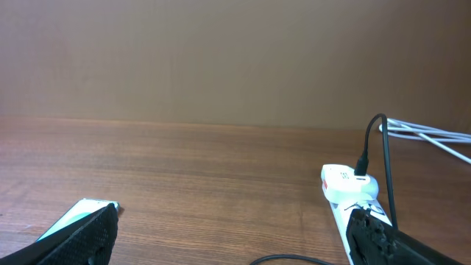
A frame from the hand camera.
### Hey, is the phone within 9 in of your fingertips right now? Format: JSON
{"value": false}

